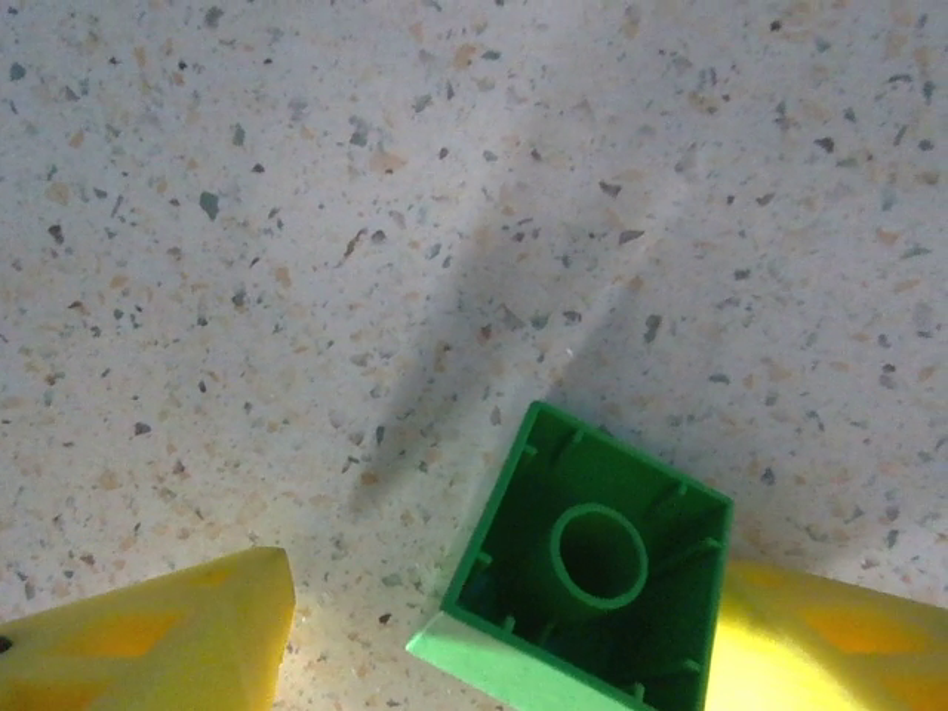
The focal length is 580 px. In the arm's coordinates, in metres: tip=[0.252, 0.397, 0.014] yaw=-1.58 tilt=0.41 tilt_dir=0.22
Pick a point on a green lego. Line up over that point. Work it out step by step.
Green lego: at (581, 600)
Spot straight below the gripper: (484, 576)
Error right in the image: about 0.014 m
Error up in the image: about 0.005 m (measured in the arm's xy plane; from this camera angle, the point appears below the landing spot)
Image right, in the arm's axes = (cos(yaw), sin(yaw)) = (cos(-1.58), sin(-1.58)) = (-0.009, -1.000)
Image up, in the arm's axes = (-sin(yaw), cos(yaw)) = (1.000, -0.009)
Move = error right * image right + error up * image up = 0.014 * (-0.009, -1.000) + 0.005 * (1.000, -0.009) = (0.005, -0.014) m
Goal = tip + move = (0.252, 0.397) + (0.005, -0.014) = (0.257, 0.383) m
Length of the move = sqrt(0.005^2 + (-0.014)^2) = 0.015 m
Lined up already (within 0.02 m)? 0.015 < 0.02, so yes
